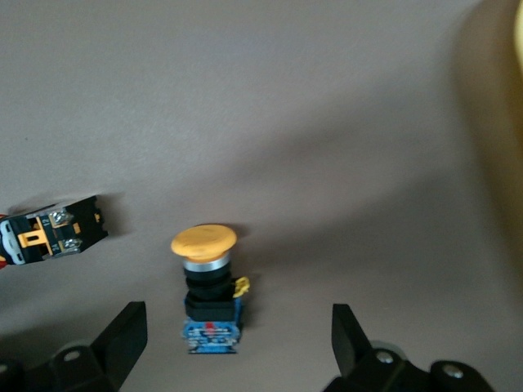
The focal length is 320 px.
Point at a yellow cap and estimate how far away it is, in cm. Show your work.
Position in the image: (206, 242)
Endpoints: (172, 243), (234, 243)
Apparent size = 234 - 172 = 62 px
Physical size ≈ 3.8 cm
Distance = focal length * physical size / apparent size = 320 * 3.8 / 62 = 19.6 cm
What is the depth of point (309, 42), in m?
0.183
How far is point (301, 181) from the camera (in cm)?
20.1
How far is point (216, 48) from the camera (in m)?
0.187
